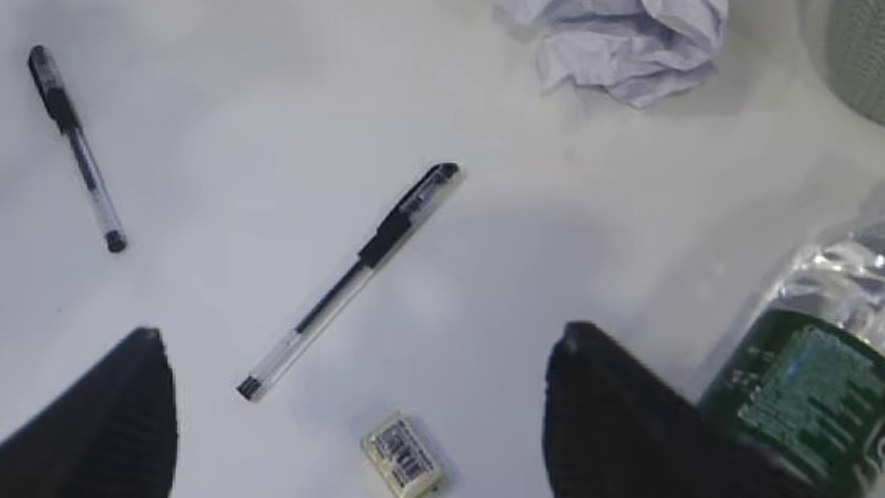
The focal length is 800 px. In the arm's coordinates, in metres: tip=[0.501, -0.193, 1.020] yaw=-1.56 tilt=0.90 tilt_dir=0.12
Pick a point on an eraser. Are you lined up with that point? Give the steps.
Eraser: at (401, 459)
Going straight down, the gripper lands at: (426, 496)
Error right in the picture: about -0.010 m
Error up in the picture: about 0.014 m
Picture right, in the arm's axes = (cos(yaw), sin(yaw)) = (cos(-1.56), sin(-1.56)) = (0.011, -1.000)
Picture up, in the arm's axes = (-sin(yaw), cos(yaw)) = (1.000, 0.011)
Move = error right * picture right + error up * picture up = -0.010 * (0.011, -1.000) + 0.014 * (1.000, 0.011) = (0.014, 0.010) m
New position = tip + move = (0.501, -0.193) + (0.014, 0.010) = (0.515, -0.183) m
Distance to move = sqrt(0.014^2 + 0.010^2) = 0.017 m
Lined up (within 0.02 m)? 0.017 < 0.02, so yes
